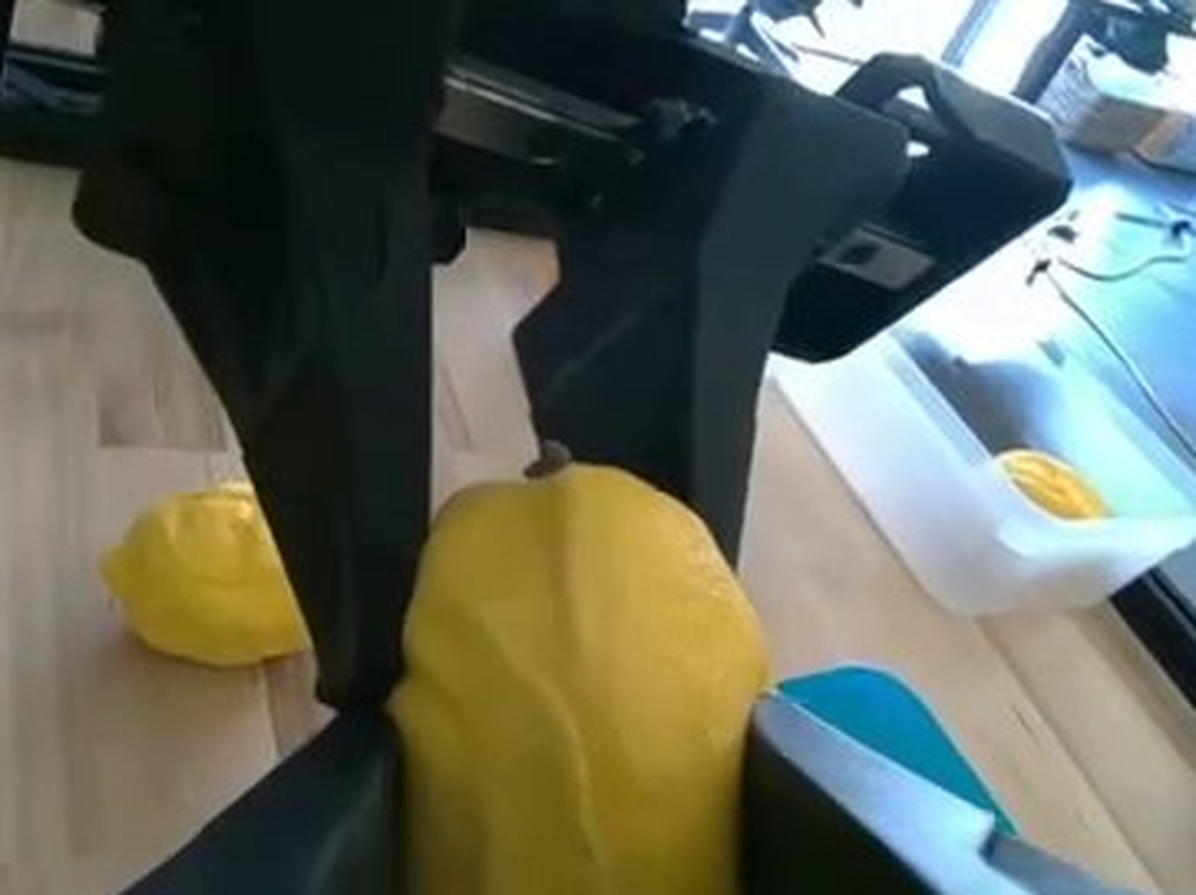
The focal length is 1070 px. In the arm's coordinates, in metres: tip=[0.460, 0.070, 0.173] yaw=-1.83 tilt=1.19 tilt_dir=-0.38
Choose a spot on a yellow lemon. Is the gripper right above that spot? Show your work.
Yellow lemon: at (196, 579)
Where the gripper would land: (590, 740)
Gap right in the image ≈ -0.052 m
Gap up in the image ≈ 0.141 m
Image right, in the arm's axes = (cos(yaw), sin(yaw)) = (cos(-1.83), sin(-1.83)) = (-0.256, -0.967)
Image up, in the arm's axes = (-sin(yaw), cos(yaw)) = (0.967, -0.256)
Move = gap right × image right + gap up × image up = -0.052 × (-0.256, -0.967) + 0.141 × (0.967, -0.256) = (0.150, 0.014) m
New position = tip + move = (0.460, 0.070) + (0.150, 0.014) = (0.610, 0.084) m
Distance to move = √(0.150² + 0.014²) = 0.151 m
Lined up (within 0.02 m)? 0.151 ≥ 0.02, so no
